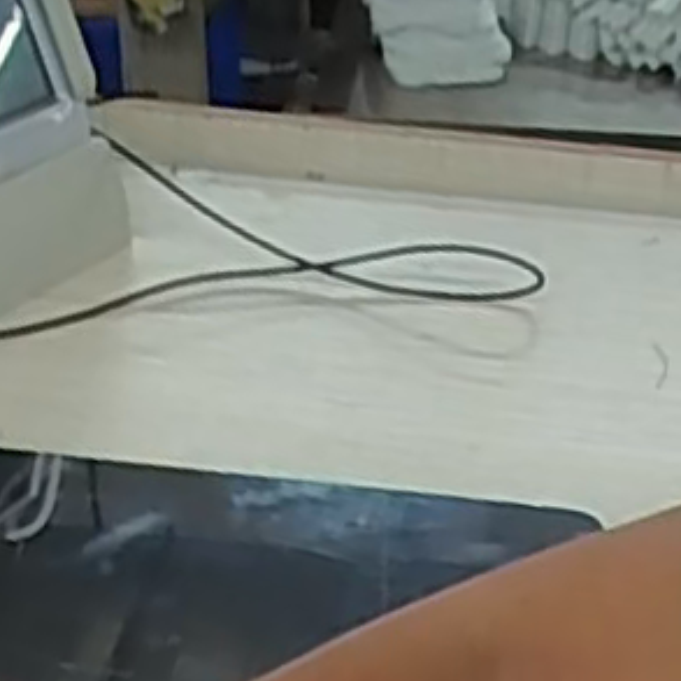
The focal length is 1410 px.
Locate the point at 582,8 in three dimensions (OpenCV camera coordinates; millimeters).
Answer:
(287, -394, 1683)

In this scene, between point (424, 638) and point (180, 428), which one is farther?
point (180, 428)

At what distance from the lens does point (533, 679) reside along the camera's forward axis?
10.29 inches

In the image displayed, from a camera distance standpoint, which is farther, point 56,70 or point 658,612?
point 56,70

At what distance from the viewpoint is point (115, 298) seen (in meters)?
0.57

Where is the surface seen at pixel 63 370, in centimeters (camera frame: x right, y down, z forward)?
(-10.0, 1.1, 52.3)

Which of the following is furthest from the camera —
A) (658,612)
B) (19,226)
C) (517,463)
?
(19,226)

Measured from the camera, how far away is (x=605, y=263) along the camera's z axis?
1.972 ft

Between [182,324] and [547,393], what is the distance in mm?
144

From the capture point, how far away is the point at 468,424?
503 mm

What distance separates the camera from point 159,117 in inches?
26.69

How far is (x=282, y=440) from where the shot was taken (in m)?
0.49

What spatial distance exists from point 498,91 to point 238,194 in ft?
3.37

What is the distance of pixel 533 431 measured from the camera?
0.49 meters

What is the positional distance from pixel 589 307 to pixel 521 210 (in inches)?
3.44

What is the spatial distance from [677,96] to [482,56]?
0.23m

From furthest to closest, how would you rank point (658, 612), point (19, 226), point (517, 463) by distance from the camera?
point (19, 226) > point (517, 463) > point (658, 612)

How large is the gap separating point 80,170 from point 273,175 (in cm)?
10.4

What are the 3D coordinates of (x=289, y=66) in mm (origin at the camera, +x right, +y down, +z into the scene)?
(-100, -550, 2895)

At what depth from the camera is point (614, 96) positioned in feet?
5.34

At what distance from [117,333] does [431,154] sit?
189mm

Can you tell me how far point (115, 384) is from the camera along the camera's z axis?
51.7 cm

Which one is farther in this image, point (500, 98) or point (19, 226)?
point (500, 98)
